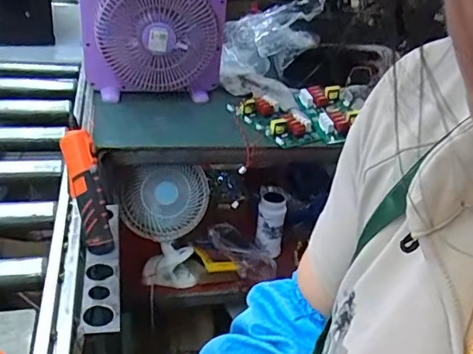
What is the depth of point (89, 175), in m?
0.755
